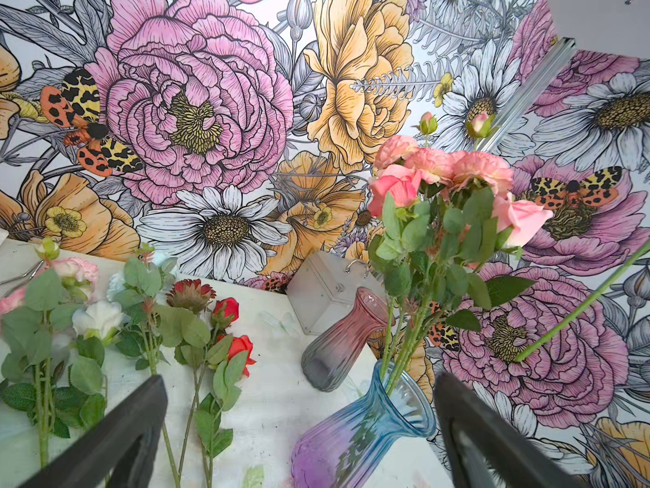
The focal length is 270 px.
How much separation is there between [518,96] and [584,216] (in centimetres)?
35.3

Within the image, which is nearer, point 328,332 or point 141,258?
point 141,258

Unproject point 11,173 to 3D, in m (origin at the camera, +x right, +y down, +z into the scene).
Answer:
(-0.484, -0.101, 0.380)

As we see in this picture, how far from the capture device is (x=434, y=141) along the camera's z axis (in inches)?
30.40

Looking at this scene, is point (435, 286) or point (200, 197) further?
point (200, 197)

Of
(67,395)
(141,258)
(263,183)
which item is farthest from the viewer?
(263,183)

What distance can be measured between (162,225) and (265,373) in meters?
0.35

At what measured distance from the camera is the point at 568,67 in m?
0.74

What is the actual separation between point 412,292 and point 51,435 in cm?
46.4

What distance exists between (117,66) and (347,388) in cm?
74.0

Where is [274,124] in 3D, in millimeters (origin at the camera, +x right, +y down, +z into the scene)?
(-103, -224, 534)

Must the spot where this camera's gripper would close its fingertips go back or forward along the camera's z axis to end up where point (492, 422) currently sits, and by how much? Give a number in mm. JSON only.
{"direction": "back", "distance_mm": 20}

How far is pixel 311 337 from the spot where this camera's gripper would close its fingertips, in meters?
0.67

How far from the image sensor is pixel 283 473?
427 mm

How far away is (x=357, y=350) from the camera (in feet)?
1.93

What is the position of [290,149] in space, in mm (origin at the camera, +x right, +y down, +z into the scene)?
(-77, -192, 582)

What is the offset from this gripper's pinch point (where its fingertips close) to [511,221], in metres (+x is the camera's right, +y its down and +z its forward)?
(0.207, -0.071, 0.215)

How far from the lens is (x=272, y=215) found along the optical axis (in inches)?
25.84

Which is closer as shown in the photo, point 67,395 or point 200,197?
point 67,395

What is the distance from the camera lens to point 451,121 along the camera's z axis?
2.485 feet

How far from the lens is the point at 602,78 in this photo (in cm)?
69.2

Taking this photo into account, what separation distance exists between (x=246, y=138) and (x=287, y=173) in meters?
0.12

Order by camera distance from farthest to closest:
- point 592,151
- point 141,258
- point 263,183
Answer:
point 592,151
point 263,183
point 141,258

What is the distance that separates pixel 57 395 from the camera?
310mm

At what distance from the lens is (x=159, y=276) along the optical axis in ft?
1.55

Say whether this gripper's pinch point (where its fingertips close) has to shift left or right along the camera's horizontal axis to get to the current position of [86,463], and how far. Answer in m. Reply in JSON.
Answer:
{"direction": "left", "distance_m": 0.047}

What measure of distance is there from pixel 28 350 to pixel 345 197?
2.109 feet
